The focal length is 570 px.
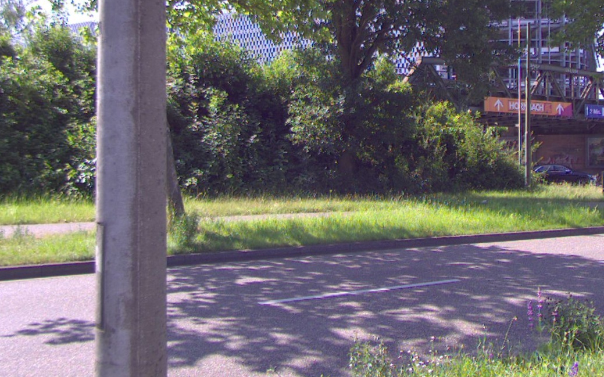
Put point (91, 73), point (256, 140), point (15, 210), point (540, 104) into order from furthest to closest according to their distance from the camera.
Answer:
point (540, 104), point (256, 140), point (15, 210), point (91, 73)

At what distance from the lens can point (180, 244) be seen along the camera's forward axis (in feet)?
31.2

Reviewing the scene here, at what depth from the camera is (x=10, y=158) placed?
20.3 meters

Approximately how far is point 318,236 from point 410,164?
17668mm

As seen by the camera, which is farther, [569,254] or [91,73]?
[569,254]

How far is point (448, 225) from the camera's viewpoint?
12145 mm

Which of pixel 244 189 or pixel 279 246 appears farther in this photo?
pixel 244 189

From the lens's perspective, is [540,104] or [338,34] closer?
[338,34]

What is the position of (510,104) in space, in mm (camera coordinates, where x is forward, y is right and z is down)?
(40276, 15106, -5853)

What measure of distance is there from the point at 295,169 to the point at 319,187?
176 centimetres

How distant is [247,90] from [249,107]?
32.1 inches

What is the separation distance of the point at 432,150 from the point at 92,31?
26681 millimetres

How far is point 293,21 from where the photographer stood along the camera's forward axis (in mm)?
11753

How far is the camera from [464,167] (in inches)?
1072

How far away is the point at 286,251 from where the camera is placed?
9.95 metres

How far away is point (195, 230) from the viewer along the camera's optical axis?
10.6 m

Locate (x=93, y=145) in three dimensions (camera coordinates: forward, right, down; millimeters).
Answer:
(1758, -623, -125)

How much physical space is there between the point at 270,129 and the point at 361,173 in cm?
435

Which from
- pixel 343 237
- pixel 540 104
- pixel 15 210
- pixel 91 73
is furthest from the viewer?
pixel 540 104

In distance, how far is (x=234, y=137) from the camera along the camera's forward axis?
2452cm

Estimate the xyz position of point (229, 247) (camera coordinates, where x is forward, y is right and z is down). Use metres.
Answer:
(9.59, -1.18, 0.92)

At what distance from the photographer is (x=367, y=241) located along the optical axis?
1074 centimetres

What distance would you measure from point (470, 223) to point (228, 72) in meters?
16.2
